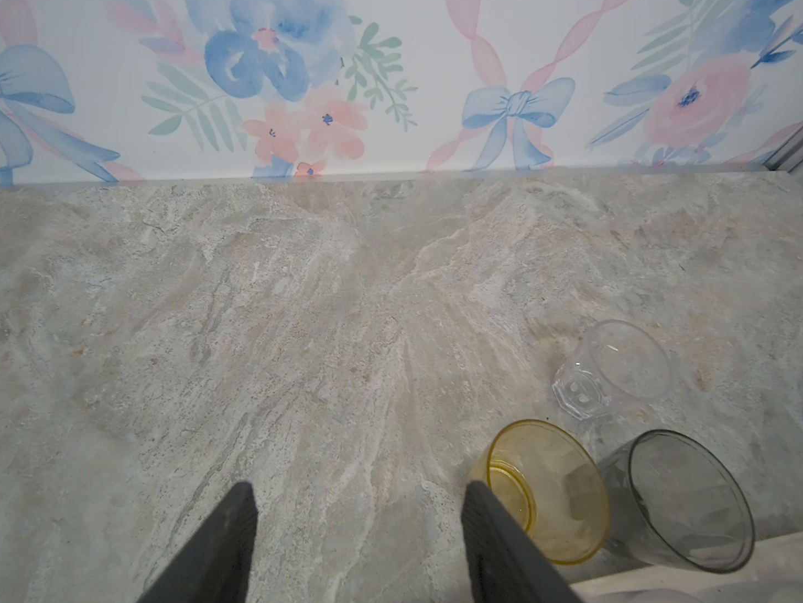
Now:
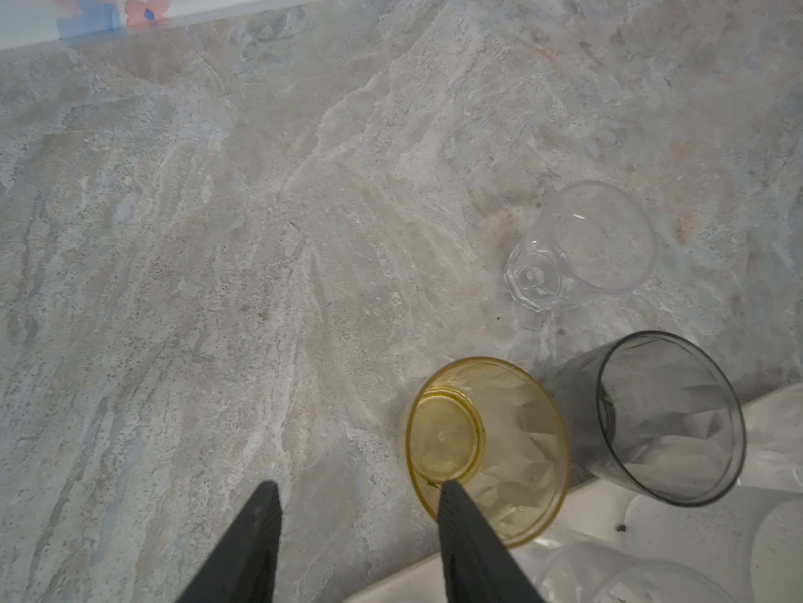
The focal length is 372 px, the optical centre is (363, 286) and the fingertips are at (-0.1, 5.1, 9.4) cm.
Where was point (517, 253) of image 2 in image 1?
[563, 370]
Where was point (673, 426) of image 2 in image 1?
[698, 525]
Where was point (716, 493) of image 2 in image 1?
[734, 566]
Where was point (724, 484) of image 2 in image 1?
[741, 560]
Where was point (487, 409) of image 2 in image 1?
[538, 488]
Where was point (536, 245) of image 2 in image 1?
[578, 366]
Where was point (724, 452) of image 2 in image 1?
[738, 540]
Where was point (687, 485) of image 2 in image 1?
[712, 561]
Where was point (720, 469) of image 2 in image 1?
[736, 551]
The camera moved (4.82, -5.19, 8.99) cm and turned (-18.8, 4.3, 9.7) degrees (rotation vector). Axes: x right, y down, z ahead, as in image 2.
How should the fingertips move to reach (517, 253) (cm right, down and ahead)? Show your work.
Same point in image 1: (563, 370)
Lens distortion: small, but non-square pixels can throw off triangulation
Depth by eye ≈ 26.8 cm
Right of the camera ≈ 11.1 cm
Down from the camera ≈ -2.2 cm
From the fingertips = (right, down, depth) - fingertips = (11.1, -2.2, 26.8) - (-0.1, 5.1, 9.4) = (11.2, -7.3, 17.4) cm
Would the fingertips close on that exact spot? no
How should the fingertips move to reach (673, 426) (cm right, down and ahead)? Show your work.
Same point in image 1: (698, 525)
Lens distortion: small, but non-square pixels can throw off triangulation
Depth by eye ≈ 20.8 cm
Right of the camera ≈ 17.4 cm
Down from the camera ≈ 7.3 cm
From the fingertips = (right, down, depth) - fingertips = (17.4, 7.3, 20.8) - (-0.1, 5.1, 9.4) = (17.5, 2.2, 11.4) cm
Would the fingertips close on that exact spot? no
